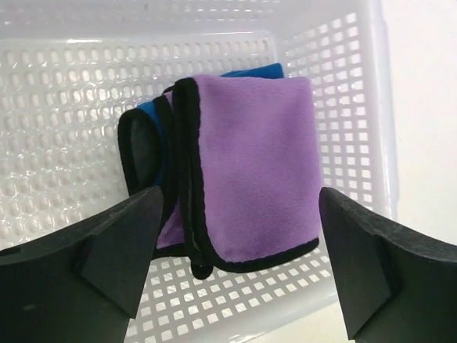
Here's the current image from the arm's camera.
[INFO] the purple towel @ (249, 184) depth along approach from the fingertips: 5 cm
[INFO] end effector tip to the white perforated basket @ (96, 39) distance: 19 cm
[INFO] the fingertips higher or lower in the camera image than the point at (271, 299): higher
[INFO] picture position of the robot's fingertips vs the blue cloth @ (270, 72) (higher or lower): lower
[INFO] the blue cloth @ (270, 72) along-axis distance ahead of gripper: 15 cm
